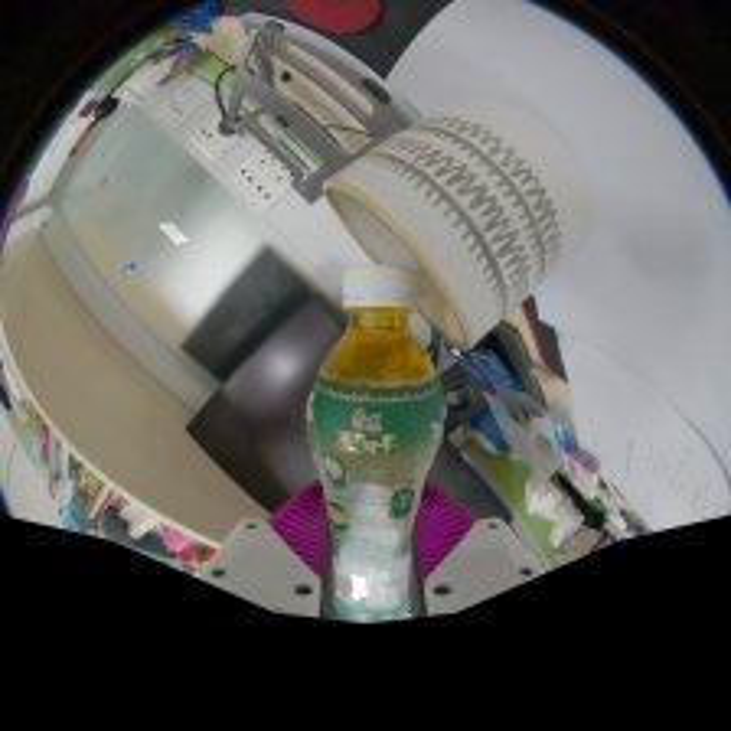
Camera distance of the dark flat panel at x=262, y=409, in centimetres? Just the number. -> 39.5
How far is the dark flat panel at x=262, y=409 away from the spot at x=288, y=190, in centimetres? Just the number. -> 31.2
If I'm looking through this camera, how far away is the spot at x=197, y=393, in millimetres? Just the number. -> 440
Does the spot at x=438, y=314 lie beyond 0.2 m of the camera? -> Nope.
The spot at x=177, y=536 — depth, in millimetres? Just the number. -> 294
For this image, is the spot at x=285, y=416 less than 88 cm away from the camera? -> Yep.
